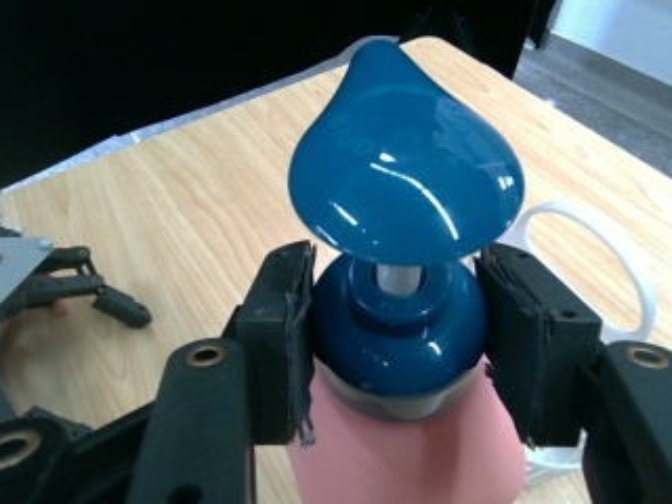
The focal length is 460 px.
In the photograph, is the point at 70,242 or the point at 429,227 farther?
the point at 70,242

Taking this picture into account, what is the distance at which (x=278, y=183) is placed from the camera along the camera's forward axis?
448 millimetres

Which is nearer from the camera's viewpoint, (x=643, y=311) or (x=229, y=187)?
(x=643, y=311)

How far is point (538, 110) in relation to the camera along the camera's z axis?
0.499 meters

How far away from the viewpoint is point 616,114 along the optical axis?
57.15 inches

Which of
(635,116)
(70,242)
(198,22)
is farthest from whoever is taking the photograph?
(635,116)

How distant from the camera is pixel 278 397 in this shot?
0.241 feet

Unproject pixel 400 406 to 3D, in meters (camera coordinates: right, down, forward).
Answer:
(0.011, 0.027, 0.080)

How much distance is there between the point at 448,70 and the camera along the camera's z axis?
0.560 m

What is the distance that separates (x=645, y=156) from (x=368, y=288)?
1.578 m

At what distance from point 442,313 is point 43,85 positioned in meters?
1.249

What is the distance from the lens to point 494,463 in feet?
0.303

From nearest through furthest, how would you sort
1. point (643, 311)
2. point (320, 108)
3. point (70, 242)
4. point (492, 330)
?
1. point (492, 330)
2. point (643, 311)
3. point (70, 242)
4. point (320, 108)

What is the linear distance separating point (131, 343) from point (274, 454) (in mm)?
141

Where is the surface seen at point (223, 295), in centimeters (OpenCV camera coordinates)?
(-8.9, 3.4, 36.9)

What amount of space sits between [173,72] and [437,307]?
51.26 inches

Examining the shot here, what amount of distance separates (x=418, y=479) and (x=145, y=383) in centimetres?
28.8

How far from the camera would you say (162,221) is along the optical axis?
425 millimetres

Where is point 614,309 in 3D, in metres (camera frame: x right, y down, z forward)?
(0.214, 0.044, 0.340)

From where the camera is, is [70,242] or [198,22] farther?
[198,22]

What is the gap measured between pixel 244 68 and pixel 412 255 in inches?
54.45

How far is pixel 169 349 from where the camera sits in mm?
343

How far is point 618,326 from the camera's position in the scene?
13.00 inches
